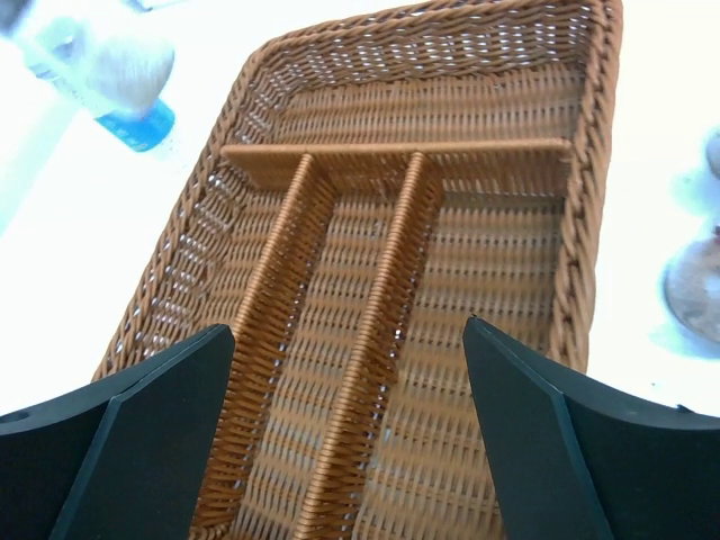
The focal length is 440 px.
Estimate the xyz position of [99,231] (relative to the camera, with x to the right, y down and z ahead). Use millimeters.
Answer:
(-289, -47, 483)

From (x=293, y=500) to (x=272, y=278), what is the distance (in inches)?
5.41

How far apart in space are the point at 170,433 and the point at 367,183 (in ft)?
0.817

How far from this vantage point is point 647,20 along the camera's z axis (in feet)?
1.025

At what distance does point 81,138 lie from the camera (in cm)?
59.3

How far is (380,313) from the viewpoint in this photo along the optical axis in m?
0.245

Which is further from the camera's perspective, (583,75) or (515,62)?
(515,62)

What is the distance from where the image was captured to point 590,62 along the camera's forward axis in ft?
0.804

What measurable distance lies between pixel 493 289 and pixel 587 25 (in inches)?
6.97

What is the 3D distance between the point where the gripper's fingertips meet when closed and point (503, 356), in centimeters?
5.7

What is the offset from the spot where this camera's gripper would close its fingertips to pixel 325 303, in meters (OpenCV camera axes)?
(-0.021, 0.002, 0.165)

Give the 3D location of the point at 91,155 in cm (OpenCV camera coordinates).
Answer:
(-34.7, -15.1, 56.2)

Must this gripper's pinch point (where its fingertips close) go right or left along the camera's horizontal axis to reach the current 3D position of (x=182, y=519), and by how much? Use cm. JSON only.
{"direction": "left", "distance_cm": 3.9}

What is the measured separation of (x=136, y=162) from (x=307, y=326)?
34.1 centimetres

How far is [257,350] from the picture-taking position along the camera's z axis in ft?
0.933

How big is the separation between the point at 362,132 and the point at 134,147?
9.21 inches

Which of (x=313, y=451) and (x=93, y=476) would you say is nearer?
(x=93, y=476)

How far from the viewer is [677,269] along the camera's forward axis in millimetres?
235

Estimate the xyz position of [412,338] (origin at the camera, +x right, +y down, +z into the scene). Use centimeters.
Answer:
(3.2, 4.0, 27.8)

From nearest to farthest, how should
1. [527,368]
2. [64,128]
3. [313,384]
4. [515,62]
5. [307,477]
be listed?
[527,368]
[307,477]
[313,384]
[515,62]
[64,128]

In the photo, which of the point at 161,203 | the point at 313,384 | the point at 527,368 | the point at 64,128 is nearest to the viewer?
the point at 527,368

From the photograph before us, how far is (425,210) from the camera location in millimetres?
282

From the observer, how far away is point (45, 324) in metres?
0.454

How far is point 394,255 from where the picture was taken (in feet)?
0.820

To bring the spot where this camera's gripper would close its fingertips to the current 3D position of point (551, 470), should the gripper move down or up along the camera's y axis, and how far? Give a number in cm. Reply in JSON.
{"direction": "down", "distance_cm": 1.7}

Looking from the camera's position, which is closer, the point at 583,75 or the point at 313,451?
the point at 313,451

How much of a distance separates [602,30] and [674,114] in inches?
2.98
